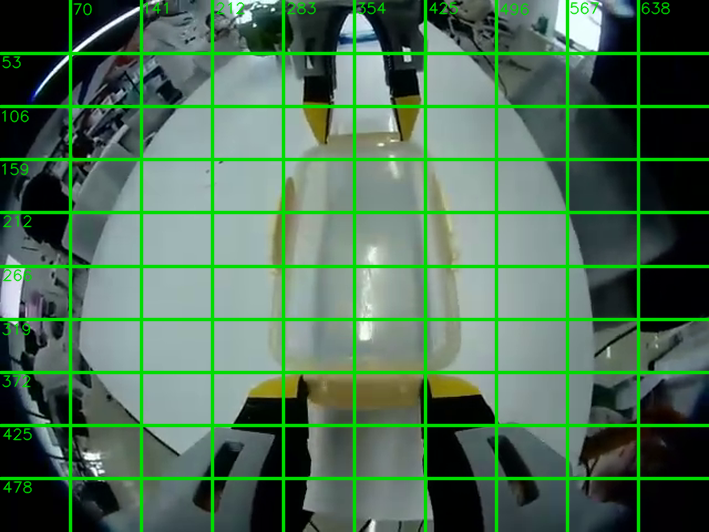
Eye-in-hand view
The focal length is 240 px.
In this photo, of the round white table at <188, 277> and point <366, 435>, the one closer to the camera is point <366, 435>.
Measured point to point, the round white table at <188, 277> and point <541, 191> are 54.0 cm apart.
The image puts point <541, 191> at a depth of 26.1 cm.
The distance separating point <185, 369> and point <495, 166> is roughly 52.7 cm.
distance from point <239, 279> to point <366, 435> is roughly 23.0 cm
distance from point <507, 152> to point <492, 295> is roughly 24.5 cm
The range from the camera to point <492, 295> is 22.3 cm.
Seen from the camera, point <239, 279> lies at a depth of 26.6 cm.
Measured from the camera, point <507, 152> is 29.2 cm away.
